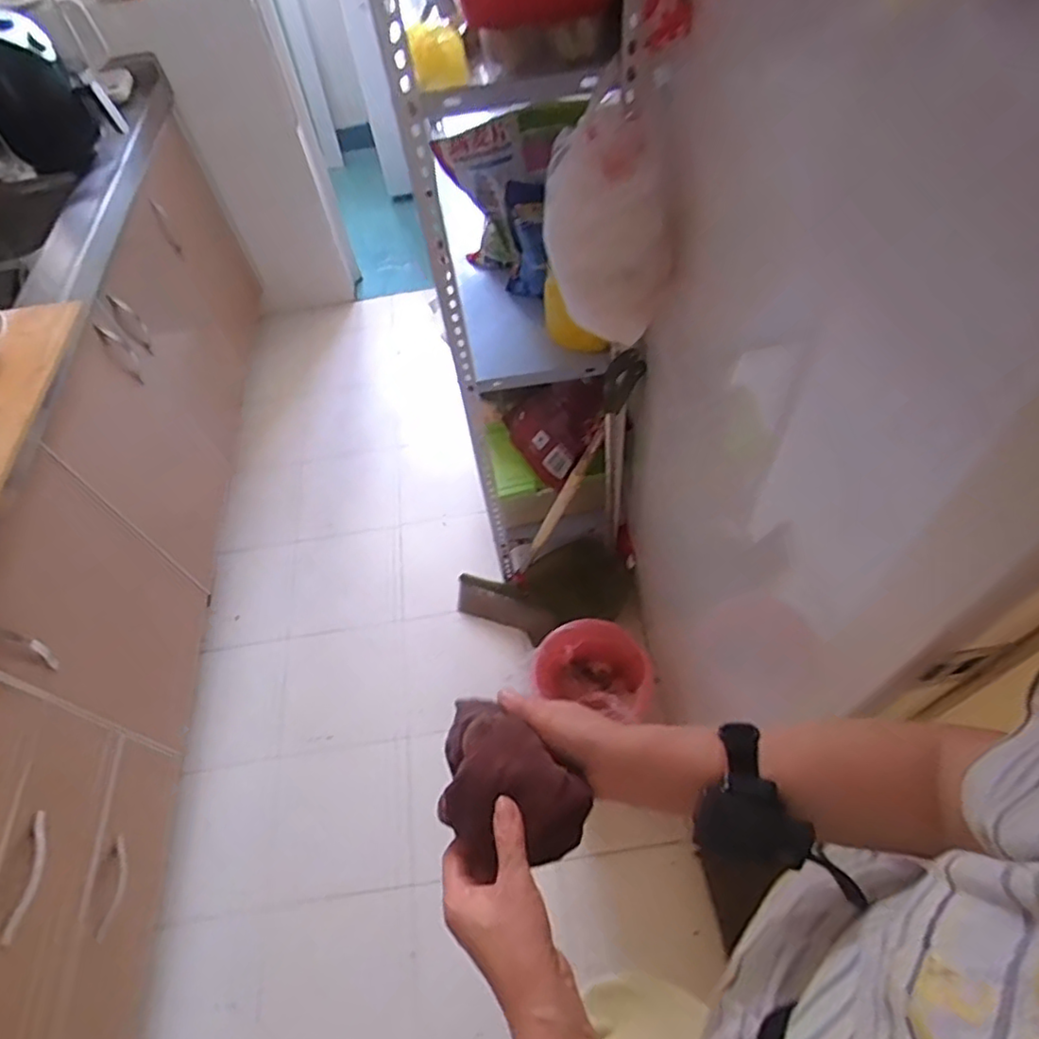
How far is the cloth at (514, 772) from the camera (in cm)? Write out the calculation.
Edges: (489, 699), (489, 884)
Physical span: about 14.2 cm
Span in the image = 884 - 699 = 185 px
Focal length: about 630 px
Distance = focal length * physical span / span in the image = 630 * 14.2 / 185 = 48.4 cm
